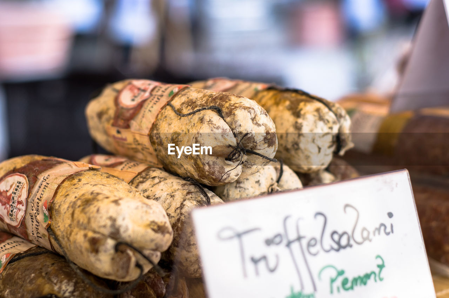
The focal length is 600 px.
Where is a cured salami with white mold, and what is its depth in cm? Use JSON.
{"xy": [184, 126], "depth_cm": 39.0}
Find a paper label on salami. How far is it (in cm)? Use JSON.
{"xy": [46, 198], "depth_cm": 37.2}
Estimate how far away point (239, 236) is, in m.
0.325
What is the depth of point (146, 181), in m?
0.411
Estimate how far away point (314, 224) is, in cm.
34.4
